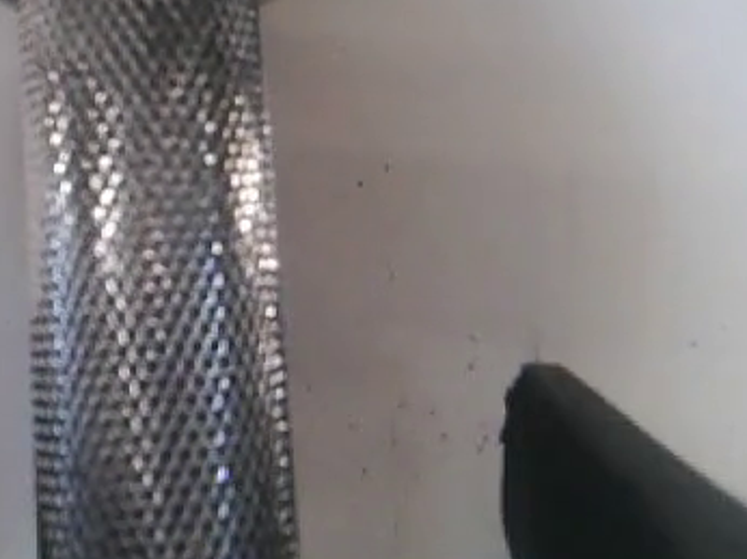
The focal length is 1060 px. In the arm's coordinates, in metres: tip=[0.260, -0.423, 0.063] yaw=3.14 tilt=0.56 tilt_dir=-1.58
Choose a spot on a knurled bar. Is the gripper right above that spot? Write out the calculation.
Knurled bar: pixel (150, 339)
Where the gripper would land: (235, 442)
Gap right in the picture ≈ -0.008 m
Gap up in the picture ≈ 0.010 m
Picture right, in the arm's axes = (cos(yaw), sin(yaw)) = (cos(3.14), sin(3.14)) = (-1.000, 0.002)
Picture up, in the arm's axes = (-sin(yaw), cos(yaw)) = (-0.002, -1.000)
Move = gap right × picture right + gap up × picture up = -0.008 × (-1.000, 0.002) + 0.010 × (-0.002, -1.000) = (0.008, -0.010) m
New position = tip + move = (0.260, -0.423) + (0.008, -0.010) = (0.268, -0.433) m
Length of the move = √(0.008² + (-0.010)²) = 0.013 m
Lined up (within 0.02 m)? 0.013 < 0.02, so yes
